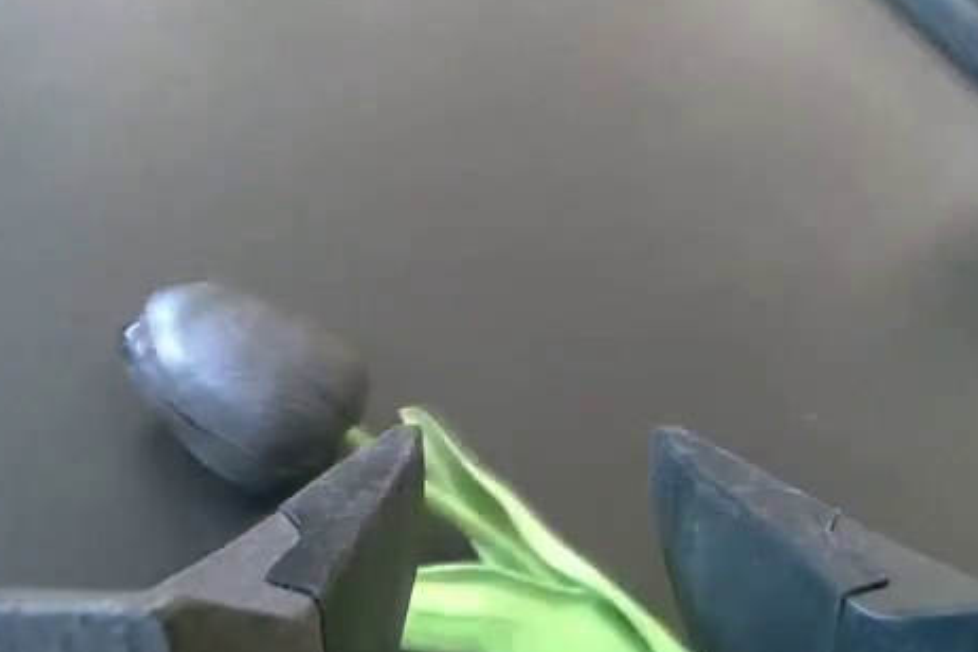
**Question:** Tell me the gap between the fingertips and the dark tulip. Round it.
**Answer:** 5 cm in a straight line.

